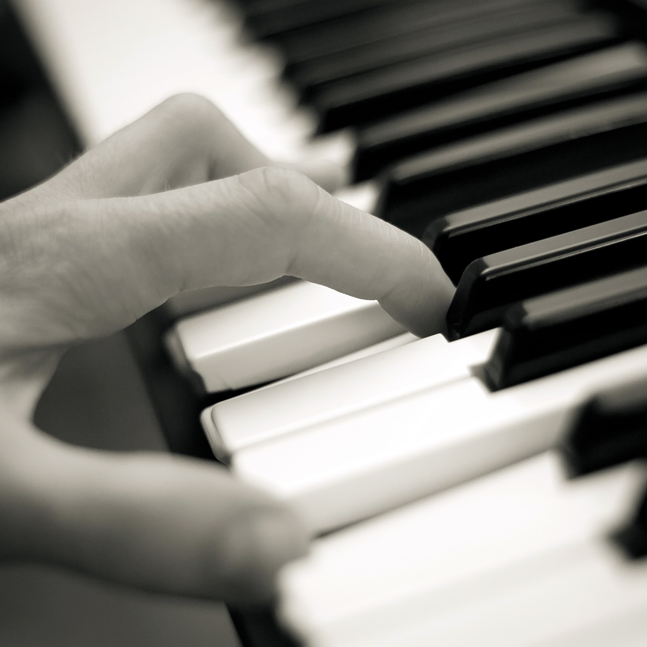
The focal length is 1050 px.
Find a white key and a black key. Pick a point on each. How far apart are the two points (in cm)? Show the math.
White key: pixel (340, 391), depth ≈ 18.8 cm
Black key: pixel (453, 72), depth ≈ 25.8 cm
Difference across the image ≈ 7.9 cm
Depth difference = 25.8 − 18.8 = 7.0 cm
Distance = √(difference across the image² + depth difference²) = √(7.9² + 7.0²) = 10.6 cm
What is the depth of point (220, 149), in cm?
23.3
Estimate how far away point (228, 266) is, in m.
0.20
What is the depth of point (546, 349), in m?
0.18
